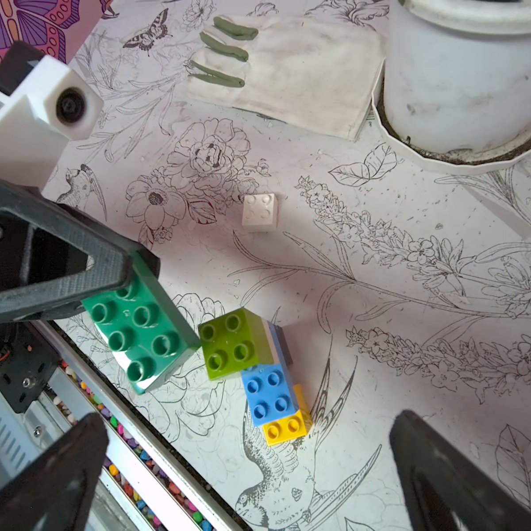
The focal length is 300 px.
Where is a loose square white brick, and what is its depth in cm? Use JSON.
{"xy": [260, 211], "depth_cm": 30.1}
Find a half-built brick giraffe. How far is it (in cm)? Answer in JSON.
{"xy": [230, 344], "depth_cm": 17.3}
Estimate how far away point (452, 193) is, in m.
0.270
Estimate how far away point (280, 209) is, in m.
0.317
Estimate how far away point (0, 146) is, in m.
0.164
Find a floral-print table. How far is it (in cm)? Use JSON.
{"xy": [427, 321], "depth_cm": 24.8}
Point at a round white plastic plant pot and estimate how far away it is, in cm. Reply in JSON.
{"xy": [474, 83], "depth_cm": 20.1}
